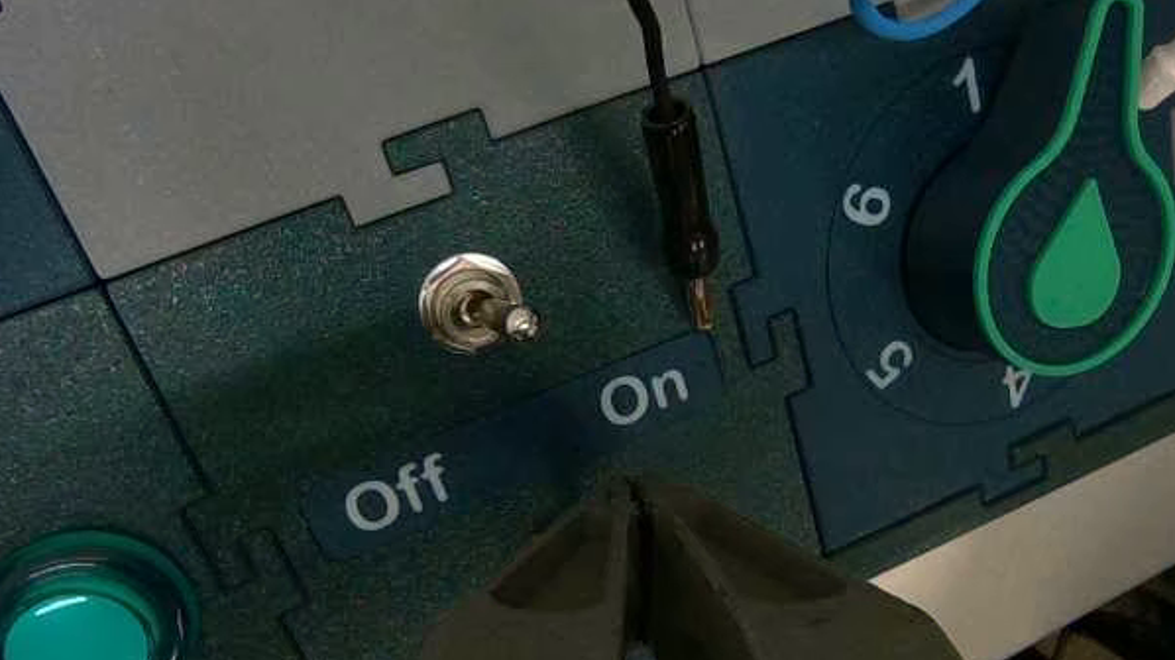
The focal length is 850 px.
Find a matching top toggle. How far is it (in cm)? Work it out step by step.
Position in the image: (476, 305)
Opposite edges: (419, 316), (522, 289)
Size in pixels = √((522 - 419)² + (316 - 289)²) = 106 px
Real size ≈ 1.7 cm
Distance = focal length × real size / size in pixels = 850 × 1.7 / 106 = 13.6 cm
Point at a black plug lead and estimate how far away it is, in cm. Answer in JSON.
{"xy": [686, 220], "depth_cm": 13.0}
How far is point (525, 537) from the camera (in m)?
0.155
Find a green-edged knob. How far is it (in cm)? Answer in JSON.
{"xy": [1067, 201], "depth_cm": 14.4}
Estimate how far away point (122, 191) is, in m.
0.122
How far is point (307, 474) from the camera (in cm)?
14.1
